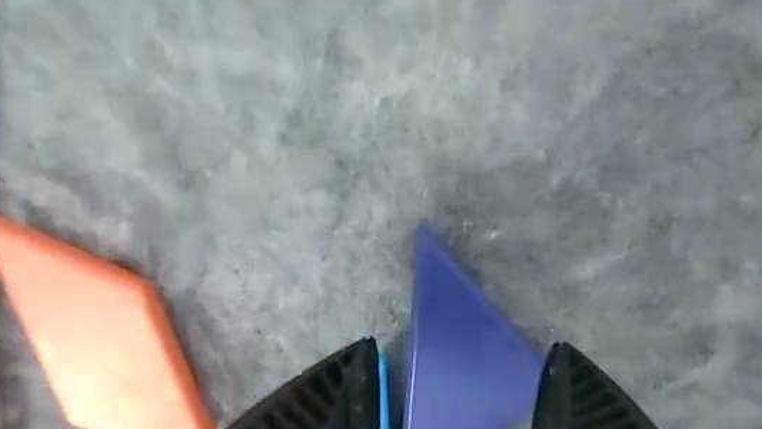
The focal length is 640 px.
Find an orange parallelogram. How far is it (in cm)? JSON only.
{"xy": [93, 318], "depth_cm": 13.7}
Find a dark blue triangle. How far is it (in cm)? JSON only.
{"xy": [475, 368], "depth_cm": 14.3}
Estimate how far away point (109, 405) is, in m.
0.140
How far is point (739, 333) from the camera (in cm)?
15.1
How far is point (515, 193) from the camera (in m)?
0.145
